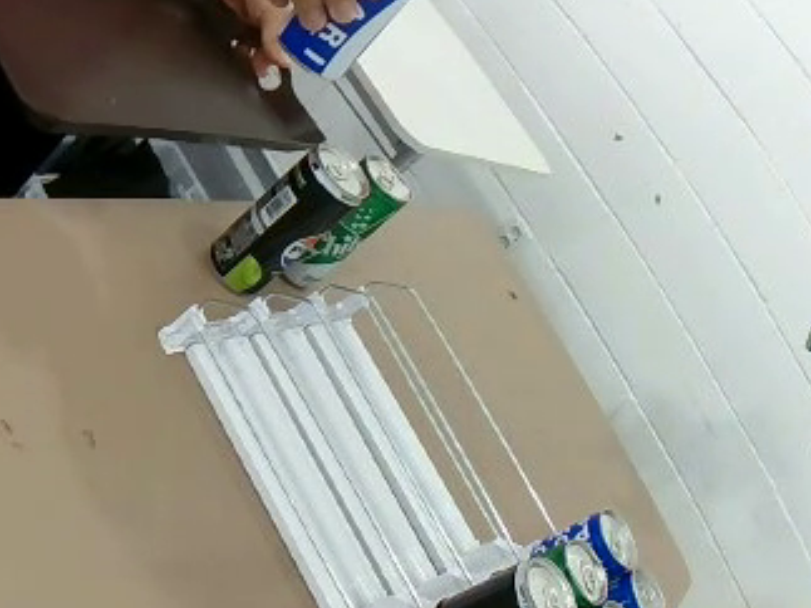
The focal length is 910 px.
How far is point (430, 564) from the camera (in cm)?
72.1
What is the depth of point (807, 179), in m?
1.680
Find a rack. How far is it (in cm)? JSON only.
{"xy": [317, 383], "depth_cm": 73.6}
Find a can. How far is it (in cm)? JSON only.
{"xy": [322, 184], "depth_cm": 67.7}
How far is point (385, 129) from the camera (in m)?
1.239
